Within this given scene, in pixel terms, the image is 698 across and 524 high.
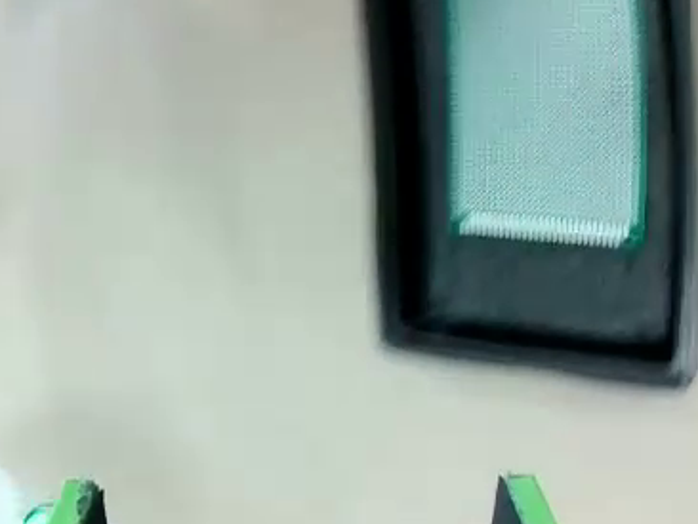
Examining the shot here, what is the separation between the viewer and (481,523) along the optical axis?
32.2 centimetres

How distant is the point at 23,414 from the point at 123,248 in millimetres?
233

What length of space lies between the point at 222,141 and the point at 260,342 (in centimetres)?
11.5

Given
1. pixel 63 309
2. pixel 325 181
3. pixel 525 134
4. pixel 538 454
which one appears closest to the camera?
pixel 525 134

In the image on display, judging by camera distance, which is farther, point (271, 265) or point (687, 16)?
point (271, 265)

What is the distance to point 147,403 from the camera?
0.45 meters

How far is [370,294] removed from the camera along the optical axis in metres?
0.34

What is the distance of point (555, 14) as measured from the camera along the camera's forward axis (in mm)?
256

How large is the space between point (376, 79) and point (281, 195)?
94 millimetres

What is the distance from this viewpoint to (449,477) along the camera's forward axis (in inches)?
12.93

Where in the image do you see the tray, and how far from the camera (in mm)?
[393,153], 292 mm

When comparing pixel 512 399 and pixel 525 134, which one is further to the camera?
pixel 512 399

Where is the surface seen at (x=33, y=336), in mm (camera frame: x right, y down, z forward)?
(-257, 59, 516)

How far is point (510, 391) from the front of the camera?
30.5 centimetres

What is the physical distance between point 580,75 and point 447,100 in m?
0.06

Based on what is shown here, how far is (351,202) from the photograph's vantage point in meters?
0.34

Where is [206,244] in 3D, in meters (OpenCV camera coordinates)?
(-0.082, -0.010, 0.392)

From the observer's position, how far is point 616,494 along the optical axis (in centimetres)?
28.1
